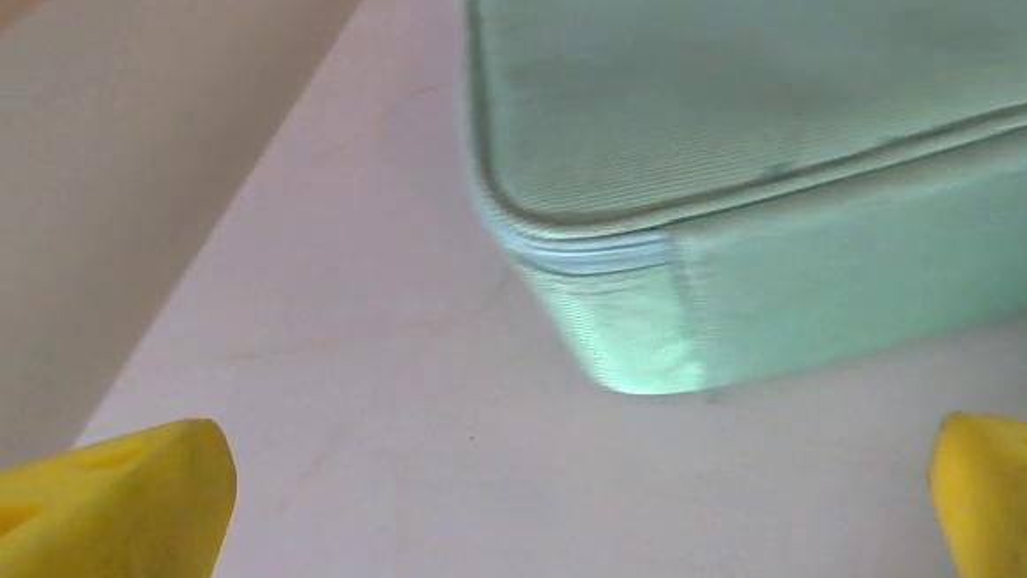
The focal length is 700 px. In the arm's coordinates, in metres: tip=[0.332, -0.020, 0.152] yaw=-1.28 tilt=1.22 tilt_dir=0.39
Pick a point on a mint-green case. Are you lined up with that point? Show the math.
Mint-green case: at (778, 124)
Going straight down, the gripper lands: below the image
Gap right in the image ≈ 0.042 m
Gap up in the image ≈ 0.095 m
Image right, in the arm's axes = (cos(yaw), sin(yaw)) = (cos(-1.28), sin(-1.28)) = (0.287, -0.958)
Image up, in the arm's axes = (-sin(yaw), cos(yaw)) = (0.958, 0.287)
Move = gap right × image right + gap up × image up = 0.042 × (0.287, -0.958) + 0.095 × (0.958, 0.287) = (0.103, -0.013) m
Target = tip + move = (0.332, -0.020) + (0.103, -0.013) = (0.435, -0.033) m
Distance to move = √(0.103² + (-0.013)²) = 0.104 m
Lined up (within 0.02 m)? 0.104 ≥ 0.02, so no
